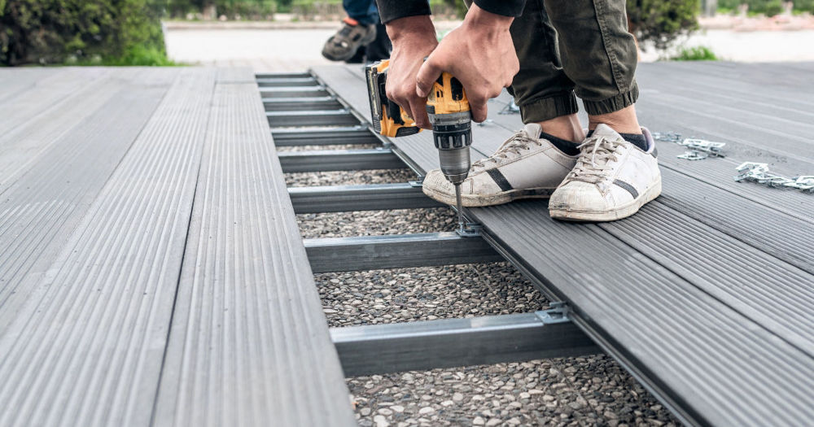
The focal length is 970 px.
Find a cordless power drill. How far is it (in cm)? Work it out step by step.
Pixel: (439, 116)
Endpoints: (368, 66), (469, 162)
Apparent span = √((469 − 368)² + (162 − 66)²) = 139 px
Actual span ≈ 21.6 cm
Distance = focal length × actual span ÷ apparent span = 970 × 21.6 ÷ 139 = 150.7 cm
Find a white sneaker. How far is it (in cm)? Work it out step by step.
Pixel: (508, 173)
Endpoints: (426, 194), (575, 155)
Apparent span = √((575 − 426)² + (194 − 155)²) = 154 px
Actual span ≈ 26.5 cm
Distance = focal length × actual span ÷ apparent span = 970 × 26.5 ÷ 154 = 166.9 cm
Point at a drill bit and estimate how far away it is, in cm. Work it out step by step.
Pixel: (459, 206)
Endpoints: (457, 184), (461, 232)
Apparent span = √((461 − 457)² + (232 − 184)²) = 48 px
Actual span ≈ 7.8 cm
Distance = focal length × actual span ÷ apparent span = 970 × 7.8 ÷ 48 = 157.6 cm
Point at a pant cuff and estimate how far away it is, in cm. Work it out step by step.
Pixel: (549, 107)
Endpoints: (520, 115), (575, 102)
Apparent span = √((575 − 520)² + (115 − 102)²) = 57 px
Actual span ≈ 10.1 cm
Distance = focal length × actual span ÷ apparent span = 970 × 10.1 ÷ 57 = 171.9 cm
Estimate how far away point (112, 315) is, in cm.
125.6
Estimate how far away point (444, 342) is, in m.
1.248
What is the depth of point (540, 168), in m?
1.668
